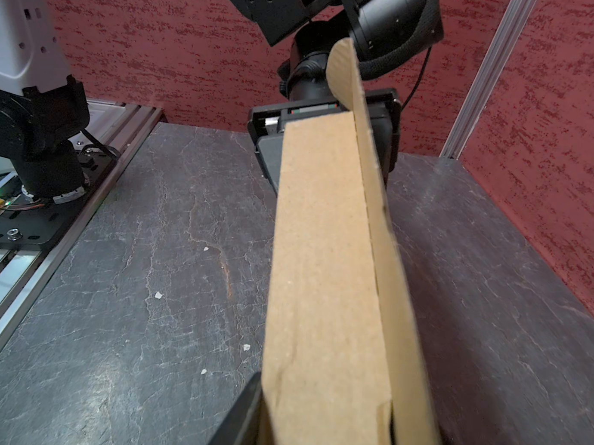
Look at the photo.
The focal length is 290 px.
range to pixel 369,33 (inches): 8.3
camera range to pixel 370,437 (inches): 2.8
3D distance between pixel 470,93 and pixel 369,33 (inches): 24.2
